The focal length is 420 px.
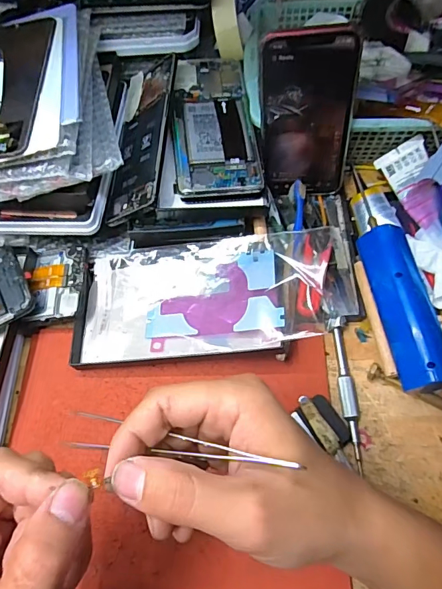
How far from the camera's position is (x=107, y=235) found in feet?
1.297

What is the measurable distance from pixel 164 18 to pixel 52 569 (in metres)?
0.426

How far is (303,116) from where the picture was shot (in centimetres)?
34.8

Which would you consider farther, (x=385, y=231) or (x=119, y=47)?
(x=119, y=47)

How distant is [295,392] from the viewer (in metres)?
0.325

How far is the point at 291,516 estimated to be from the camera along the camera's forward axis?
0.568 feet

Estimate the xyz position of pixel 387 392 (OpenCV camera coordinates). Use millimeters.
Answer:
(131, 78, 330)

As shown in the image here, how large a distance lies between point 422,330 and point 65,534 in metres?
0.254

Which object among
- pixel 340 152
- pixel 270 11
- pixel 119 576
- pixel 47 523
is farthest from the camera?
pixel 270 11

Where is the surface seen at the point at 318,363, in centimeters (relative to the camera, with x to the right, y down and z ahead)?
(8.0, 5.7, 34.0)

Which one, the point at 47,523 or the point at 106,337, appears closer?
the point at 47,523

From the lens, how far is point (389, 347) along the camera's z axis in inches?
12.24

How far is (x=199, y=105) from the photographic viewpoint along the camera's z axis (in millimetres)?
381

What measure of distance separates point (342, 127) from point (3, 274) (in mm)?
308

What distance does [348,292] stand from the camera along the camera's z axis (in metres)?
0.366

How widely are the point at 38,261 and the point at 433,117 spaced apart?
0.364 metres

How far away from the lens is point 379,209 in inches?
14.48

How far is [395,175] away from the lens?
1.258 ft

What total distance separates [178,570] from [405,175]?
1.196 feet

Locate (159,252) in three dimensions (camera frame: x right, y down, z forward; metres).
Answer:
(-0.054, -0.037, 0.367)

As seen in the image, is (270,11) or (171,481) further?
(270,11)

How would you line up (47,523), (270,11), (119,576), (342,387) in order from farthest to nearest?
1. (270,11)
2. (342,387)
3. (119,576)
4. (47,523)

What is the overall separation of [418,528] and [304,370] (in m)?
0.143
